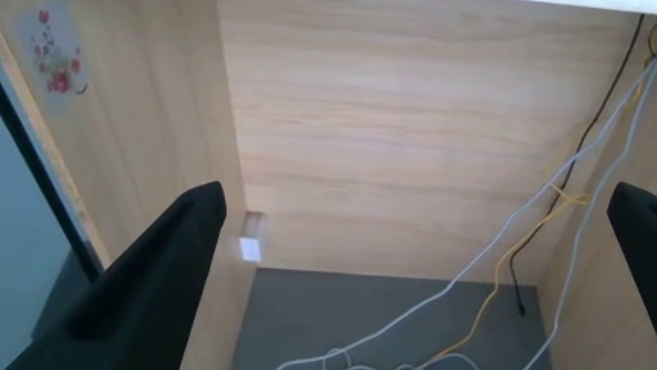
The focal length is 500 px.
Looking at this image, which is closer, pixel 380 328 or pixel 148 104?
pixel 148 104

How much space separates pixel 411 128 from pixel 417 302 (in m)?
0.443

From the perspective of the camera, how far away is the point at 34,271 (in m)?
1.113

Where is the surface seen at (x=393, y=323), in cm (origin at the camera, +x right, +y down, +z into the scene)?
(14.3, 30.8, 106.3)

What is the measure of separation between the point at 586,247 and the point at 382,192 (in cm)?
40.6

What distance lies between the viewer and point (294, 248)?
1.115 meters

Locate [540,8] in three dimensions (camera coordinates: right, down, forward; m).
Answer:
(0.306, -0.254, 0.693)

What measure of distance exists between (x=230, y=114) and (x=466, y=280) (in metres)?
0.652

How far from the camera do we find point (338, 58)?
30.74 inches

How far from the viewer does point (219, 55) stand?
78.9 centimetres

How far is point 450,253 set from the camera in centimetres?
107.2

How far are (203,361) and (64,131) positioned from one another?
54.8 centimetres

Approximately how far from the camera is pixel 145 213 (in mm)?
573

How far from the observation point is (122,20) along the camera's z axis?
1.626 ft

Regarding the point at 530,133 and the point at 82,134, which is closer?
the point at 82,134

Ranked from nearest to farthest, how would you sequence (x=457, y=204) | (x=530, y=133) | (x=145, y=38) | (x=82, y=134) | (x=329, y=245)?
(x=82, y=134), (x=145, y=38), (x=530, y=133), (x=457, y=204), (x=329, y=245)

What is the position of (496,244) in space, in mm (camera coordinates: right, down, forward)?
(365, 130, 1032)

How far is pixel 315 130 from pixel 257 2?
0.770 feet

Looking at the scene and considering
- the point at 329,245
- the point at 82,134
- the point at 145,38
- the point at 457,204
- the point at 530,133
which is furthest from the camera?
the point at 329,245

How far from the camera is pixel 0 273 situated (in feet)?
3.755

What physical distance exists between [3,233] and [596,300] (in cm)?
135.1

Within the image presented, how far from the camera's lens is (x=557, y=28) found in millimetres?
699

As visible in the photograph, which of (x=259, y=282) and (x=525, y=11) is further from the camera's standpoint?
(x=259, y=282)
